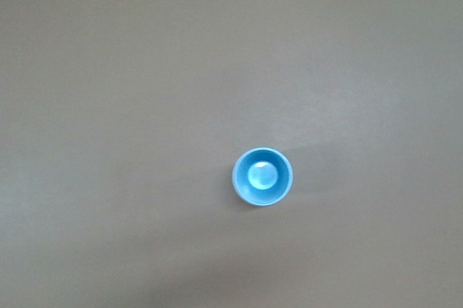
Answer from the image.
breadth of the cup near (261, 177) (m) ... 0.091
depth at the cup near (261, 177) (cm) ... 57.6
